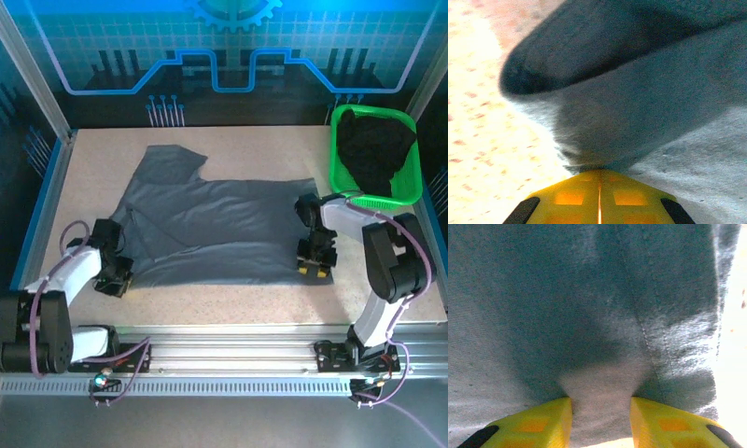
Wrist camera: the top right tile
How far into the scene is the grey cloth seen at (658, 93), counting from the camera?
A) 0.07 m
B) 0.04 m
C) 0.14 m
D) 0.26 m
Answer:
A)
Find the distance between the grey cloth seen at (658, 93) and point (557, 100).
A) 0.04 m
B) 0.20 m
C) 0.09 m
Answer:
A)
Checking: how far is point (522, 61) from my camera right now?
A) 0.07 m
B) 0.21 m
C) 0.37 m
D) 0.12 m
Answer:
A)
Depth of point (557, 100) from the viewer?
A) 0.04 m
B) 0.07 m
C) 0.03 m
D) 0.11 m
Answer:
B)
